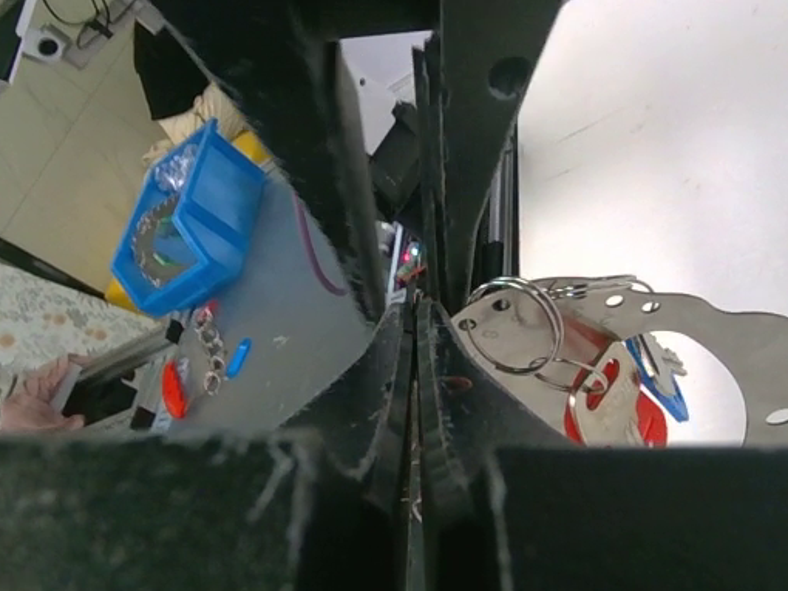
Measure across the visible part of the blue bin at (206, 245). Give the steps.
Actual size ≈ 25.4 cm
Edge pixels: (156, 315), (227, 143)
Size in pixels = √((227 - 156)² + (315 - 143)²) = 186 px
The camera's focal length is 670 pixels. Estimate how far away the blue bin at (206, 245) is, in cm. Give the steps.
Depth = focal length × actual size / size in pixels = 670 × 25.4 / 186 = 91.5 cm
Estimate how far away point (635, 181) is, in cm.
49.6
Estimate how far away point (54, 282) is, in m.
2.52
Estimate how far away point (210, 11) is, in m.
0.09
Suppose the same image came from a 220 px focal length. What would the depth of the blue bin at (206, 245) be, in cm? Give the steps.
Depth = focal length × actual size / size in pixels = 220 × 25.4 / 186 = 30.0 cm
